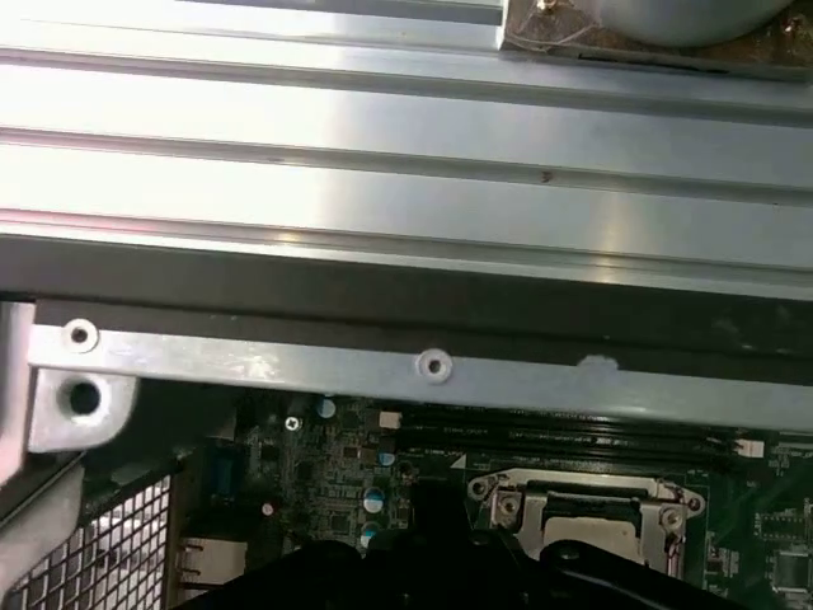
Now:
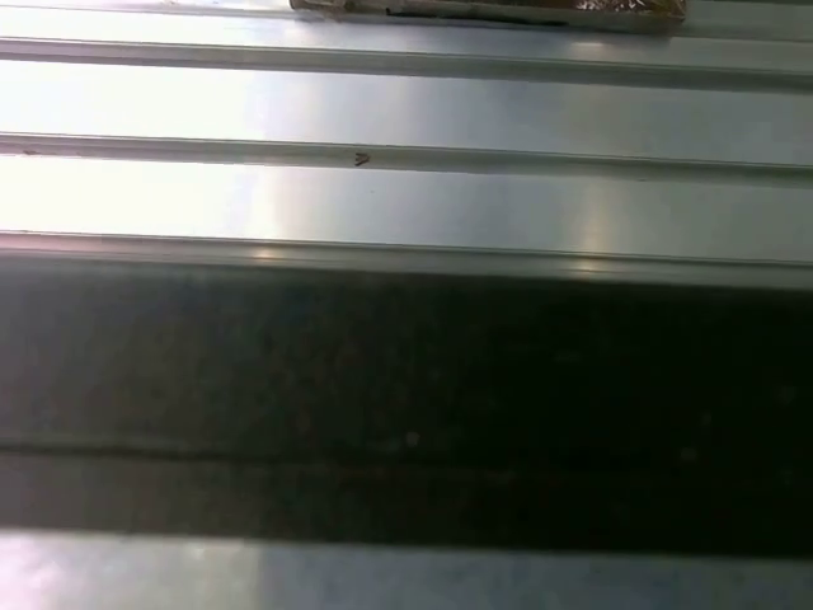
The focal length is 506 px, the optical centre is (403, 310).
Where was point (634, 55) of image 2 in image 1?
[780, 99]
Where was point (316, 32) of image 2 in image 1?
[520, 70]
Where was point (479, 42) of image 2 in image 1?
[653, 84]
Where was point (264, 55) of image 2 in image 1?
[479, 88]
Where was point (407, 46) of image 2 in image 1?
[594, 85]
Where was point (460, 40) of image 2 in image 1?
[637, 81]
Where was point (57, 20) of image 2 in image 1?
[309, 53]
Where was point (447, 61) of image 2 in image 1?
[626, 99]
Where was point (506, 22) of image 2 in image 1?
[675, 68]
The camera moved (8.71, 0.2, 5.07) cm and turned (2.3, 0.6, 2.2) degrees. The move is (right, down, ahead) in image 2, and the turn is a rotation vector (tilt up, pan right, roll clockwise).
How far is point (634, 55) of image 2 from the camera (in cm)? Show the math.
In image 1: (780, 99)
Lens distortion: small
Corrected for the turn = (780, 99) rotated by (-2.3, -0.6, -2.2) degrees = (758, 110)
Disparity in x = 758 - 634 = 124 px
Pixels from centre = 758 - 403 = 355 px
Depth = (focal length * move right - pixels from centre * move ahead) / disparity = (506 * 8.71 - 355 * 5.07) / 124 = (4407.26 - 1799.85) / 124 = 2607.41 / 124 = 21.0 cm
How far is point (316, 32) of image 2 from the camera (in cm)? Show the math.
In image 1: (520, 70)
Lens distortion: small
Corrected for the turn = (520, 70) rotated by (-2.3, -0.6, -2.2) degrees = (504, 91)
Disparity in x = 504 - 316 = 188 px
Pixels from centre = 504 - 403 = 101 px
Depth = (focal length * move right - pixels from centre * move ahead) / disparity = (506 * 8.71 - 101 * 5.07) / 188 = (4407.26 - 512.07) / 188 = 3895.19 / 188 = 20.7 cm
